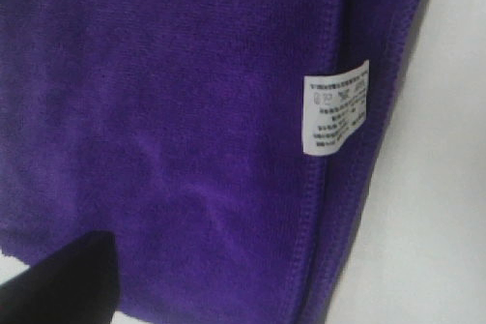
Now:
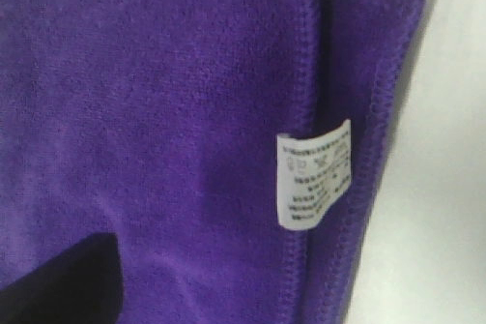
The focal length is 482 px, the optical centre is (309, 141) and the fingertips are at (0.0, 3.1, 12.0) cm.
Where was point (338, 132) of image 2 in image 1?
[359, 70]
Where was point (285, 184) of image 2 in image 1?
[311, 116]
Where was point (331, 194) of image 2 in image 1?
[349, 127]
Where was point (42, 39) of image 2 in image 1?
out of view
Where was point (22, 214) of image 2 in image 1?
[64, 153]
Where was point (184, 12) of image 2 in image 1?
out of view
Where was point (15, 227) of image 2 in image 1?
[56, 166]
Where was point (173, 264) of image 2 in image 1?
[205, 193]
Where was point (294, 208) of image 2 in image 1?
[318, 136]
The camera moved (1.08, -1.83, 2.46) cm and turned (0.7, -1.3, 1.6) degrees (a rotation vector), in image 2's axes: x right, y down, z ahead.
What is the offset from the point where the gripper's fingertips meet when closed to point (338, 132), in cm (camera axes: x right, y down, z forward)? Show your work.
Match in image 1: (359, 70)
Lens distortion: small
With the camera's turn undone = (359, 70) rotated by (-0.7, 1.3, -1.6) degrees = (368, 74)
Parallax in y = 74 - 132 = -58 px
Pixels from centre = 74 - 141 = -67 px
Depth = (focal length * move down - pixels from centre * move ahead) / parallax = (482 * (-1.83) - (-67) * 2.46) / (-58) = (-882.06 - (-164.82)) / (-58) = -717.24 / (-58) = 12.4 cm
Right of the camera = (x - centre x) * depth / focal length = (338 - 309) * 12.4 / 482 = 0.7 cm
Down from the camera = (y - centre y) * depth / focal length = (132 - 141) * 12.4 / 482 = -0.2 cm
From the fingertips = (right, down, depth) - fingertips = (0.7, -0.2, 12.4) - (0.0, 3.1, 12.0) = (0.7, -3.3, 0.4) cm
If I closed now, would that point be between the fingertips? no
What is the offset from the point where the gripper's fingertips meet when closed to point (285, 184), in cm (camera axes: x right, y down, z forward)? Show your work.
Match in image 1: (311, 116)
Lens distortion: small
With the camera's turn undone = (311, 116) rotated by (-0.7, 1.3, -1.6) degrees = (321, 122)
Parallax in y = 122 - 184 = -62 px
Pixels from centre = 122 - 141 = -19 px
Depth = (focal length * move down - pixels from centre * move ahead) / parallax = (482 * (-1.83) - (-19) * 2.46) / (-62) = (-882.06 - (-46.74)) / (-62) = -835.32 / (-62) = 13.5 cm
Right of the camera = (x - centre x) * depth / focal length = (285 - 309) * 13.5 / 482 = -0.7 cm
Down from the camera = (y - centre y) * depth / focal length = (184 - 141) * 13.5 / 482 = 1.2 cm
From the fingertips = (right, down, depth) - fingertips = (-0.7, 1.2, 13.5) - (0.0, 3.1, 12.0) = (-0.7, -1.9, 1.5) cm
If I closed now, would that point be between the fingertips? no
